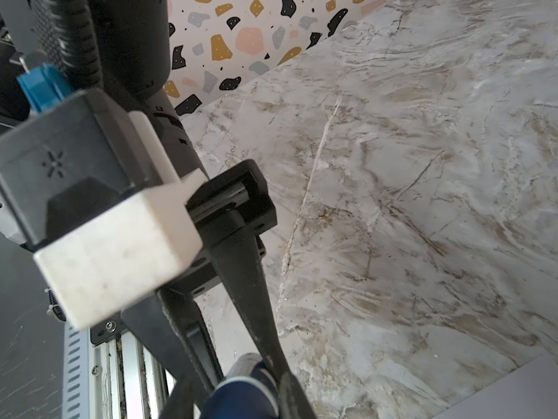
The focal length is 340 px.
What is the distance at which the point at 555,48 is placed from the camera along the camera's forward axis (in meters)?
0.505

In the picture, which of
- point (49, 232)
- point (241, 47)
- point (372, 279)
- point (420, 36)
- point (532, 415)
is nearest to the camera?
point (49, 232)

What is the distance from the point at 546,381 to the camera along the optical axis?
0.319 metres

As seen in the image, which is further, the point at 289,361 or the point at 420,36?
the point at 420,36

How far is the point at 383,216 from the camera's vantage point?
432mm

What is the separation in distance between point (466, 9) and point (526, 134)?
27.1 centimetres

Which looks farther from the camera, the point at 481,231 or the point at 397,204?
the point at 397,204

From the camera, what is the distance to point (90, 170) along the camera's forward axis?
0.234ft

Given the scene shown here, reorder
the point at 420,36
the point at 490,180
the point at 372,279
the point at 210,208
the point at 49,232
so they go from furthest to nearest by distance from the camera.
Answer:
the point at 420,36 > the point at 490,180 > the point at 372,279 > the point at 210,208 > the point at 49,232

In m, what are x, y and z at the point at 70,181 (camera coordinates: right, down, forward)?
(-0.047, -0.006, 0.071)

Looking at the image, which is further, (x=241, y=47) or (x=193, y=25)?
(x=241, y=47)

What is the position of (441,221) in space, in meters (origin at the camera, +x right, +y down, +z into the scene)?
(0.181, 0.012, 0.413)

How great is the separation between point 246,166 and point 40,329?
1.576 ft

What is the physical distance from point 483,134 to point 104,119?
491 mm

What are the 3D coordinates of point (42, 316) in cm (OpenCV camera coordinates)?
(-35.3, 15.0, 46.7)

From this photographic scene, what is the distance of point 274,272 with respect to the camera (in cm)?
42.6

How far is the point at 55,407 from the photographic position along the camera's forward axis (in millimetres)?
394

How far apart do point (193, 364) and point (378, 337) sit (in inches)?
10.49

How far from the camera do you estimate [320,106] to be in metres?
0.558

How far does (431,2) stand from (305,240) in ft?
1.586

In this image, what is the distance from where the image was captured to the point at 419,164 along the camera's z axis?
459mm

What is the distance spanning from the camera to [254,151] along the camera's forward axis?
1.780 ft

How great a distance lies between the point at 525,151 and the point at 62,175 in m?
0.497
